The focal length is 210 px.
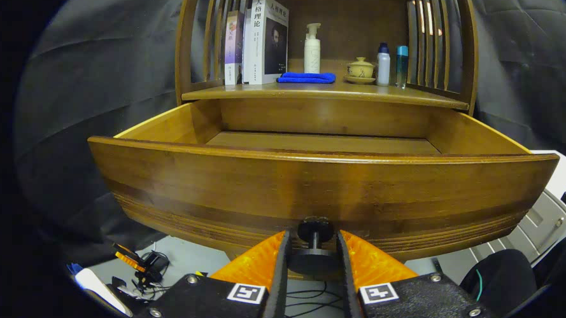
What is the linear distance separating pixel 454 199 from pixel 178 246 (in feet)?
3.823

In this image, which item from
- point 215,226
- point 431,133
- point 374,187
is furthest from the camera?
point 431,133

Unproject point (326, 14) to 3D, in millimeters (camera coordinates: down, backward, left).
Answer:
(-509, -481, -116)

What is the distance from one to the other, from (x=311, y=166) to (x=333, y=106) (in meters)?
0.315

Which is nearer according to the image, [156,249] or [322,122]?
[322,122]

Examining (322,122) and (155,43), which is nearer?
(322,122)

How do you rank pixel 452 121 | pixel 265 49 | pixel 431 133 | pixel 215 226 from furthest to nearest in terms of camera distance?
1. pixel 265 49
2. pixel 431 133
3. pixel 452 121
4. pixel 215 226

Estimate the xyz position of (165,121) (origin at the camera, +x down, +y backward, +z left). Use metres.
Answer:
(-0.061, -0.274, 0.180)

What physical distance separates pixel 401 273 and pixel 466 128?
12.18 inches

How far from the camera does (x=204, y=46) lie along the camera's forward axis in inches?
14.82

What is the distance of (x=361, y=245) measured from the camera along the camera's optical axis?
11.2 centimetres

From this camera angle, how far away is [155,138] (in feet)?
0.829

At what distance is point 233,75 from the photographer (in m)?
0.474

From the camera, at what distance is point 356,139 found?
0.398 meters

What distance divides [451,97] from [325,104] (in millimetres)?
265

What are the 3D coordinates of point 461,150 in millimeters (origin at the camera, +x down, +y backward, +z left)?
(-11, -253, -293)

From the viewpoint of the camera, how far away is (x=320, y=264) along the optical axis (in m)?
0.118

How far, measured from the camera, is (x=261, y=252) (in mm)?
114

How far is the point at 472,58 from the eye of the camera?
7.87 inches

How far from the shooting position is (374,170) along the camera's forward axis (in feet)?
0.390

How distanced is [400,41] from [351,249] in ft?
2.255

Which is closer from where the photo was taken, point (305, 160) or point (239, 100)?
point (305, 160)

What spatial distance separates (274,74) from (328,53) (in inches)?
8.33
